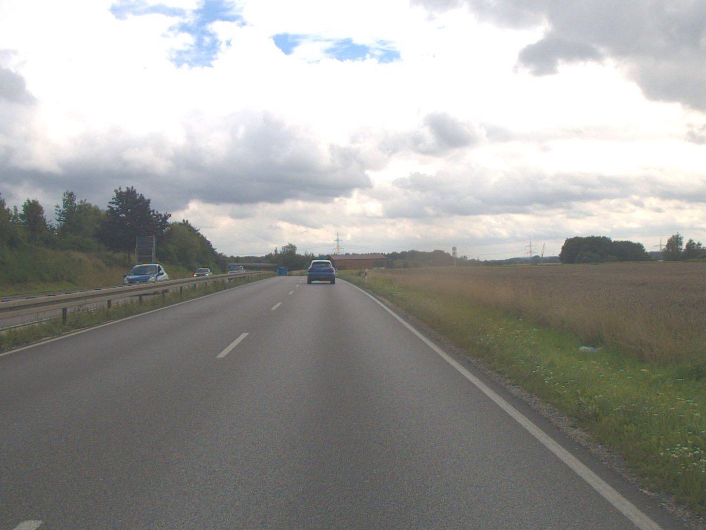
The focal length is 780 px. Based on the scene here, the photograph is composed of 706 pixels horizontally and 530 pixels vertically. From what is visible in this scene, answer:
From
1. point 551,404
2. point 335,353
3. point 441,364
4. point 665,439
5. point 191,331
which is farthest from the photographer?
point 191,331

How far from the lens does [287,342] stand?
14566mm

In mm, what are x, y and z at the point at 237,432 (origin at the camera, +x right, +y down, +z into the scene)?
(-1020, 1411, 6954)

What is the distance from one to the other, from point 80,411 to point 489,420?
4.15 m

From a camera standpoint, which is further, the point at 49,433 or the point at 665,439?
the point at 49,433

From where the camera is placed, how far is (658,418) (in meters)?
6.98

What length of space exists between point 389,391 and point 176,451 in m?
3.37

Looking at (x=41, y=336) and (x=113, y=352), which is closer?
(x=113, y=352)

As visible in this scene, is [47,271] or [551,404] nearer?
[551,404]

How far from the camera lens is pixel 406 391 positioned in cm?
918

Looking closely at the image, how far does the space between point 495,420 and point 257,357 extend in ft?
18.0

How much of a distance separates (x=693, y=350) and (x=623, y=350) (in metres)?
2.11

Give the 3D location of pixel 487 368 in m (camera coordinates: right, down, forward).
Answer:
(1.96, 1.44, 11.43)

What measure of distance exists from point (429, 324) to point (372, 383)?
30.1ft

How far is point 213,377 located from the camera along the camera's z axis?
10230 mm

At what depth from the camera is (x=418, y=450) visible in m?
6.32

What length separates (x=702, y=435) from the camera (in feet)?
19.9

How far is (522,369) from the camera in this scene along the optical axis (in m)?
10.7

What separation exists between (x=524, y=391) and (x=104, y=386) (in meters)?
5.06

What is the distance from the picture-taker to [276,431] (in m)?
7.05

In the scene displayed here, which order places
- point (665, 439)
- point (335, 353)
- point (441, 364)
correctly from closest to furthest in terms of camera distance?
point (665, 439), point (441, 364), point (335, 353)

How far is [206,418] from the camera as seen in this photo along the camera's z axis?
7561 millimetres

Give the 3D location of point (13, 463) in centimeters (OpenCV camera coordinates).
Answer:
(-256, 142, 593)
